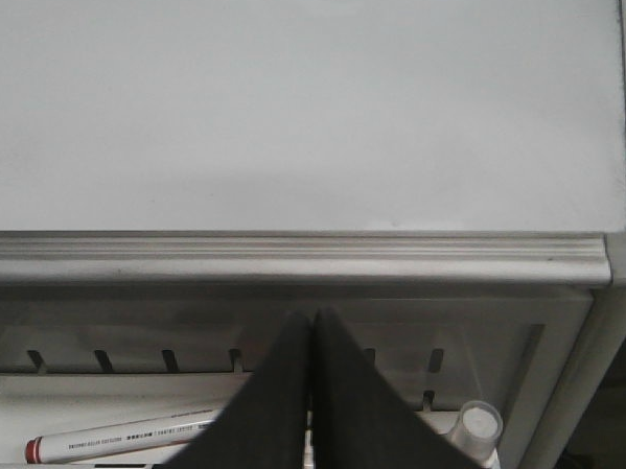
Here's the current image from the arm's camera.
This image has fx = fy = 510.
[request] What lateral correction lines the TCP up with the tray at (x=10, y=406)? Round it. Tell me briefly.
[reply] Something like 19 centimetres left.
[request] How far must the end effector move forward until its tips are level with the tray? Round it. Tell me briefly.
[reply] Close to 16 centimetres.
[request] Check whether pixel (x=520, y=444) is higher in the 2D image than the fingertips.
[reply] No.
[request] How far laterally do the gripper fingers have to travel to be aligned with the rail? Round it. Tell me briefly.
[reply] Looks like 1 centimetre left.
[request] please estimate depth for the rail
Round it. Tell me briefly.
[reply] The depth is 20 centimetres.
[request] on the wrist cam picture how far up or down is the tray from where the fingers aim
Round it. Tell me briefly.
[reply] Around 15 centimetres down, I think.
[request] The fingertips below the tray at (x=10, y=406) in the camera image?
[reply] No.
